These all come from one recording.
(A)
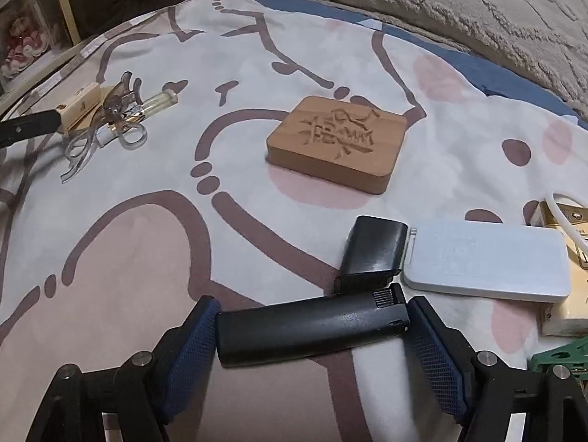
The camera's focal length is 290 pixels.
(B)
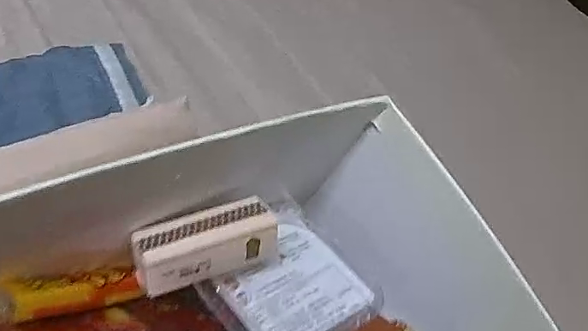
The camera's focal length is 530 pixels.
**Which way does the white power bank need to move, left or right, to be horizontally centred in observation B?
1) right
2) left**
1)

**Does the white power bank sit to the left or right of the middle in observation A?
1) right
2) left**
1)

